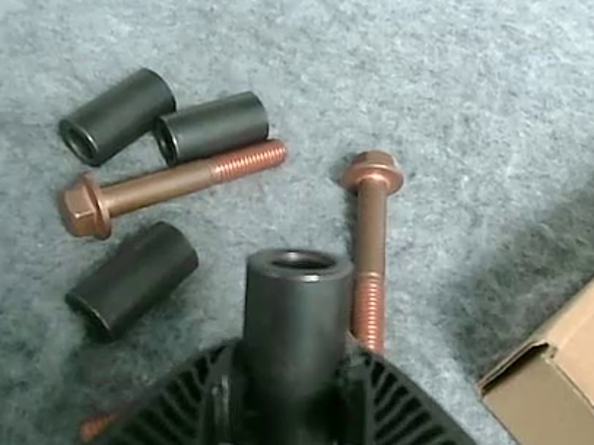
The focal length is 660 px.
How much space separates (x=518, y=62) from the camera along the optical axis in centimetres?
28.2

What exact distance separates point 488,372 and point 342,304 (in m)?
0.100

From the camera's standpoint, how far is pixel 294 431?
115mm

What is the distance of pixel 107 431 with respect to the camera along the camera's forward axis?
96mm

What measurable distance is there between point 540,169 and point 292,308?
6.70 inches

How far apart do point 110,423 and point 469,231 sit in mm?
156

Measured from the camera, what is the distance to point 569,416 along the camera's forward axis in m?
0.161

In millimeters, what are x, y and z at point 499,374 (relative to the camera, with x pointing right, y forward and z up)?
(57, 182, -43)

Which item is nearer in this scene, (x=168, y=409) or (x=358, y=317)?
(x=168, y=409)

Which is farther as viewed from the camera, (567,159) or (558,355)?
(567,159)

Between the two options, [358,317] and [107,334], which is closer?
[107,334]

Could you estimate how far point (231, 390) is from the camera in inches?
4.47

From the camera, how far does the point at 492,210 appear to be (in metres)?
0.232

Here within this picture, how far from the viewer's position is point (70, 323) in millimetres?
179

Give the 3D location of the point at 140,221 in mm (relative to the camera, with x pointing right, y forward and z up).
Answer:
(-47, 200, 0)

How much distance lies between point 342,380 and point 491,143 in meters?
0.160

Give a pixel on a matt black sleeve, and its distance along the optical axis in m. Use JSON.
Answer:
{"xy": [297, 324], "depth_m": 0.112}

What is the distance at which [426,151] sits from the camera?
0.242 m
